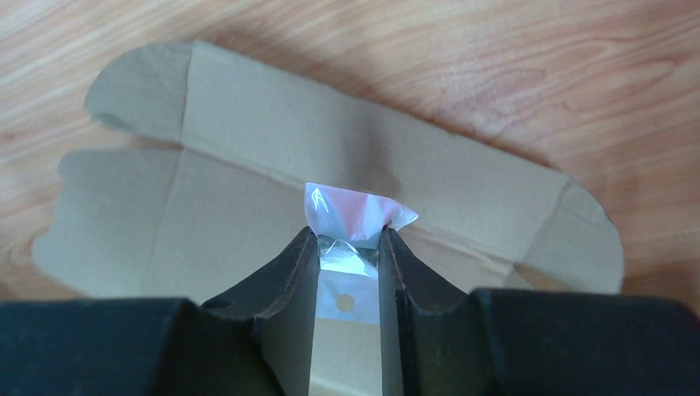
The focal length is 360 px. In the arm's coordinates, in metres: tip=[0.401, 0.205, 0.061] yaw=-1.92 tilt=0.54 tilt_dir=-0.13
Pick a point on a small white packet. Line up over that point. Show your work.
Small white packet: pixel (351, 290)
Spot straight below the gripper: (332, 238)
Gap right in the image ~ 0.009 m
Gap up in the image ~ -0.018 m
Image right, in the arm's axes = (cos(yaw), sin(yaw)) = (cos(-1.92), sin(-1.92)) = (-0.342, -0.940)
Image up, in the arm's axes = (-sin(yaw), cos(yaw)) = (0.940, -0.342)
Move = gap right * image right + gap up * image up = 0.009 * (-0.342, -0.940) + (-0.018) * (0.940, -0.342) = (-0.020, -0.002) m
Goal = tip + move = (0.401, 0.205) + (-0.020, -0.002) = (0.381, 0.203) m
Length of the move = sqrt((-0.020)**2 + (-0.002)**2) = 0.02010 m
Already lined up (within 0.02 m)? 0.02010 >= 0.02, so no
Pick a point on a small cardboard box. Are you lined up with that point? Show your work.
Small cardboard box: pixel (176, 218)
Spot straight below the gripper: (332, 238)
Gap right in the image ~ -0.083 m
Gap up in the image ~ -0.003 m
Image right, in the arm's axes = (cos(yaw), sin(yaw)) = (cos(-1.92), sin(-1.92)) = (-0.342, -0.940)
Image up, in the arm's axes = (-sin(yaw), cos(yaw)) = (0.940, -0.342)
Move = gap right * image right + gap up * image up = -0.083 * (-0.342, -0.940) + (-0.003) * (0.940, -0.342) = (0.026, 0.079) m
Goal = tip + move = (0.401, 0.205) + (0.026, 0.079) = (0.427, 0.284) m
Length of the move = sqrt(0.026**2 + 0.079**2) = 0.083 m
Lined up (within 0.02 m)? 0.083 >= 0.02, so no
